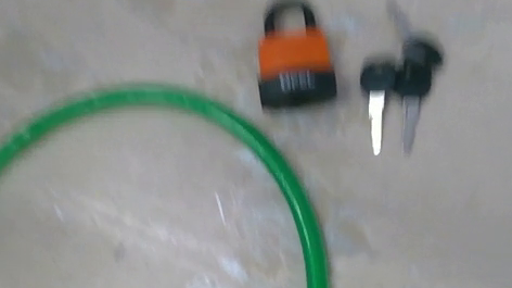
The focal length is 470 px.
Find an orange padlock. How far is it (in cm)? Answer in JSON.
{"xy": [296, 66], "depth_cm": 27.5}
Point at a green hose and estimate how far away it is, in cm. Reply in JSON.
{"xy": [146, 94], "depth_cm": 31.8}
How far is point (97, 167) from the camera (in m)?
0.323
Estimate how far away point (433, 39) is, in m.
0.288
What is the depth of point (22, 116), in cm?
33.8
